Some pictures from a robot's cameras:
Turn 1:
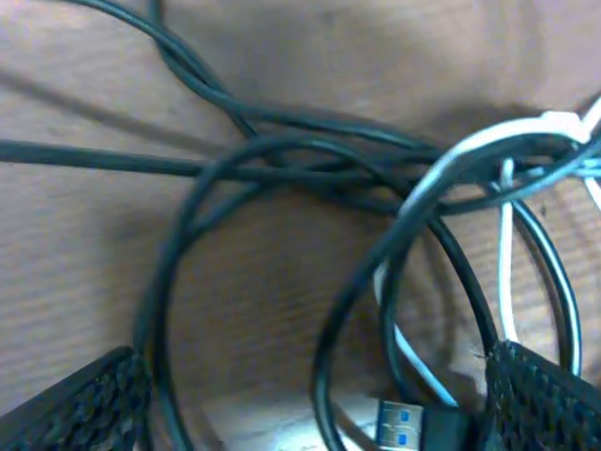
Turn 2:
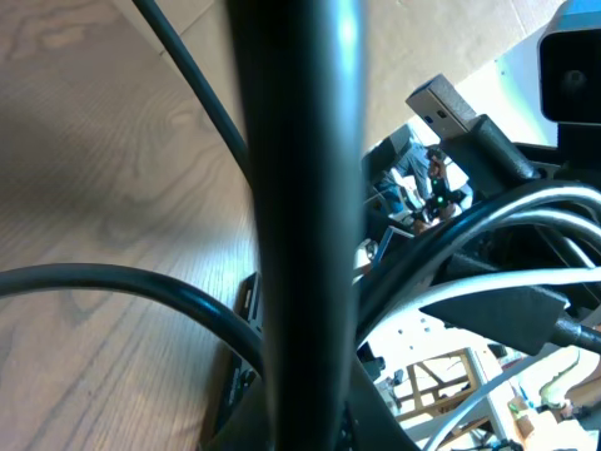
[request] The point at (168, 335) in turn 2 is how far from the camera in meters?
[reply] 0.430m
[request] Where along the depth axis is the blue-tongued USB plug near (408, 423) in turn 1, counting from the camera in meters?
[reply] 0.117m
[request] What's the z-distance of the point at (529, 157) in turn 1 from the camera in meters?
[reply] 0.125m
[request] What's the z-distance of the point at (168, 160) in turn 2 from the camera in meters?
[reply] 0.608m
